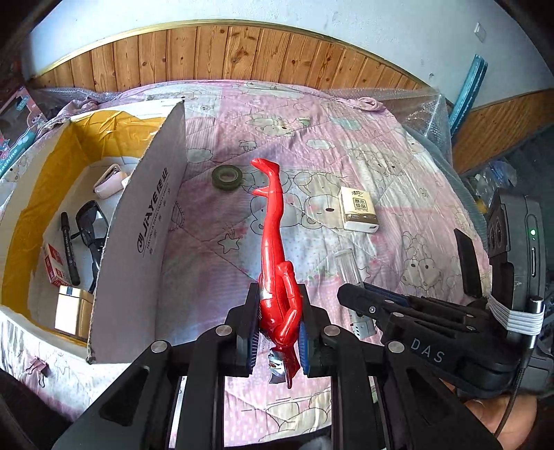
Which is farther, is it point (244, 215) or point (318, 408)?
point (244, 215)

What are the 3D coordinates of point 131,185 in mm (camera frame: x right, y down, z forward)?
(-115, -39, 136)

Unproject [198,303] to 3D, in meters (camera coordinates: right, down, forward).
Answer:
(-0.086, 0.076, 0.217)

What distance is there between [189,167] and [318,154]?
251 mm

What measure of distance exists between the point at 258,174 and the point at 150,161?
0.20 metres

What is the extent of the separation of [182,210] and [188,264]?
0.08m

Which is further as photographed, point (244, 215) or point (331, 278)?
point (244, 215)

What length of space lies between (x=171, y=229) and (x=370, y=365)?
0.27m

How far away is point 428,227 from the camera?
0.37 m

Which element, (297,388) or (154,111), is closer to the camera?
(297,388)

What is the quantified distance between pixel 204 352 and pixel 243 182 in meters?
0.29

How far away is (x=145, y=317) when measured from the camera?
0.541 ft

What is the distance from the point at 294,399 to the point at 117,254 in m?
0.22

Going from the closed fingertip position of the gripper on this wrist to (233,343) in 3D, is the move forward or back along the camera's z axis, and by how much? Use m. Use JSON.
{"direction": "back", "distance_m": 0.054}

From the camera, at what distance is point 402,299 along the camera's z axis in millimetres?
142

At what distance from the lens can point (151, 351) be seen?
6.1 cm

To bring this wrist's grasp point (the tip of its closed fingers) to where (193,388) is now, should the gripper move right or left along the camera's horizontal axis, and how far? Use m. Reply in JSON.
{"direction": "left", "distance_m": 0.025}

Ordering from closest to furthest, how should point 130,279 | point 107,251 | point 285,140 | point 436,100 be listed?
point 107,251, point 130,279, point 285,140, point 436,100

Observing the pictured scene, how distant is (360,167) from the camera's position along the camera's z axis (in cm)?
42.0

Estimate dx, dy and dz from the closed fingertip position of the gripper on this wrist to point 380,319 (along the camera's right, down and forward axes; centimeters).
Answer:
(6.9, 2.2, -0.8)

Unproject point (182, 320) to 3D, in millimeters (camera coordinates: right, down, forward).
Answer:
(-103, 93, 202)

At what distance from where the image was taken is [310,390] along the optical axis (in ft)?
0.61

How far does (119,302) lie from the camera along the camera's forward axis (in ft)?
0.38

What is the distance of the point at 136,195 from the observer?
0.15 metres

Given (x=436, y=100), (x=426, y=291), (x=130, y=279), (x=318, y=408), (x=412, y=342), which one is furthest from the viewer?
(x=436, y=100)

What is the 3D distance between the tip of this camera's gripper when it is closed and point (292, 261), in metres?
0.14

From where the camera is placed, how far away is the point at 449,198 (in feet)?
1.55
